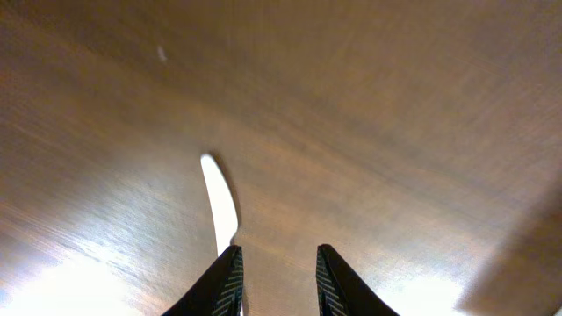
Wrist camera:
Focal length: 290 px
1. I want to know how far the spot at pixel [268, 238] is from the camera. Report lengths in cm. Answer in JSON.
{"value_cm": 26.7}
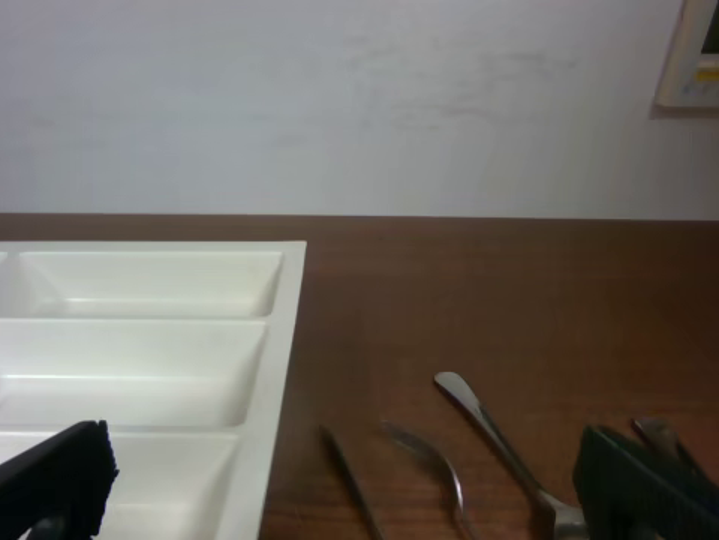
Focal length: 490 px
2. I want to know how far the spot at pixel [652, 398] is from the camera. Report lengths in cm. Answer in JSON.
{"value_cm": 35.1}
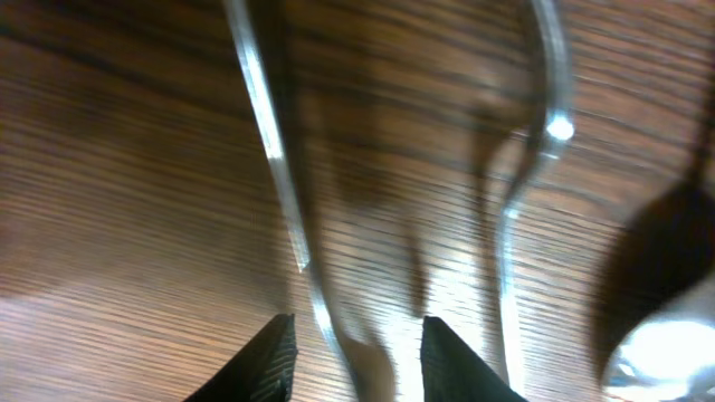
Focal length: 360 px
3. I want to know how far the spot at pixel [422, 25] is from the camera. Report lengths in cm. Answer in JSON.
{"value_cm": 7.8}
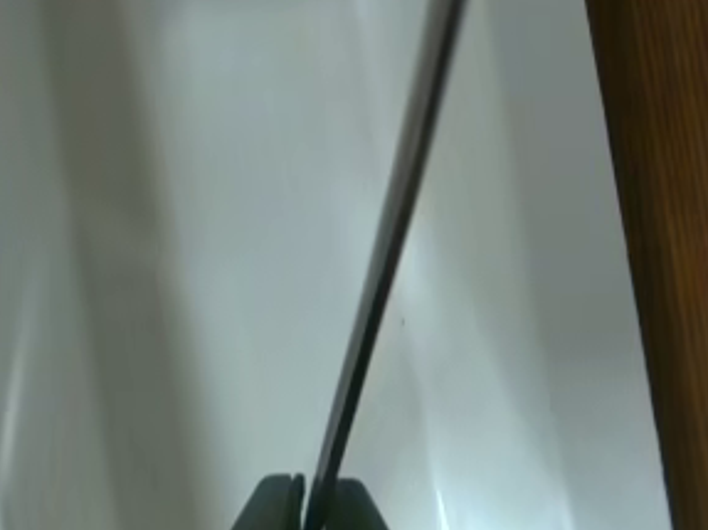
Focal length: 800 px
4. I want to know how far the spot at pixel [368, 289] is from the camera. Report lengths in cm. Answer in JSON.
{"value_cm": 19.4}
